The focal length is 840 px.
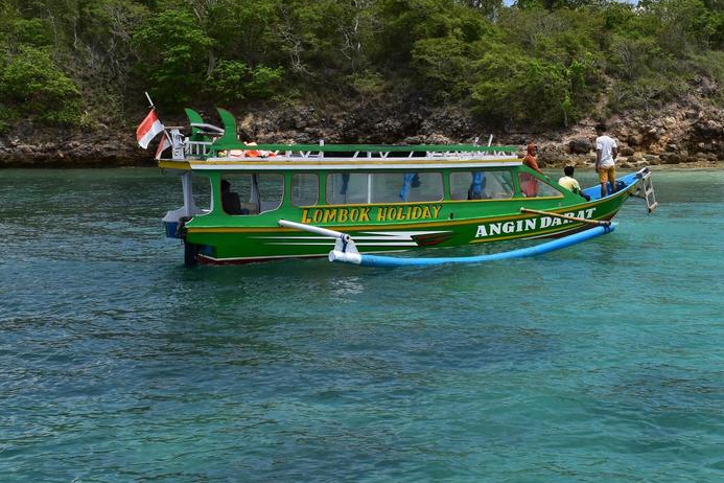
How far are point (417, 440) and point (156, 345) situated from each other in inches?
241

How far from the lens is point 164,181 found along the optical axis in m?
49.3

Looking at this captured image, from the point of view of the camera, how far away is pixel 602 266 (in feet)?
66.4

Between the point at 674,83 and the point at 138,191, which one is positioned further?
the point at 674,83

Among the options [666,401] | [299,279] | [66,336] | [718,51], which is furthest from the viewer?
[718,51]

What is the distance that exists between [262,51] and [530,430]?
63605mm

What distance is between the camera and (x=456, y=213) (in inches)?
868

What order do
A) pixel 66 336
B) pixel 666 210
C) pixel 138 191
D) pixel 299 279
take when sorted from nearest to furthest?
pixel 66 336 < pixel 299 279 < pixel 666 210 < pixel 138 191

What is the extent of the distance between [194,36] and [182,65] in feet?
9.64

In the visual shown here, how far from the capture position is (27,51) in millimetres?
65655

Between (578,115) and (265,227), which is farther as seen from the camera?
(578,115)

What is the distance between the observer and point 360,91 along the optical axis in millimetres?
68837

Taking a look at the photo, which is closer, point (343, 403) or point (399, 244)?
point (343, 403)

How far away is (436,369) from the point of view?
40.2 ft

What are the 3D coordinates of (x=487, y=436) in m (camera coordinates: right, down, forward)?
(1.43, 2.16, 9.59)

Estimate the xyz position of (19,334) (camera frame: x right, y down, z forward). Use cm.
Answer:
(-567, 149, 1535)

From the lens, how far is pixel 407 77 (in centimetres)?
6889

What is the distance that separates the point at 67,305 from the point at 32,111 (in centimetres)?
5234

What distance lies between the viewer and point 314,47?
69570 mm

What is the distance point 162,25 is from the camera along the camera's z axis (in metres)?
67.1

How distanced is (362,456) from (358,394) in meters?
2.07

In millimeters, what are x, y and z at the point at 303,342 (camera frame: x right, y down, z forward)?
(-889, 1597, 14129)

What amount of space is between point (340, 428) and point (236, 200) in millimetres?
11552
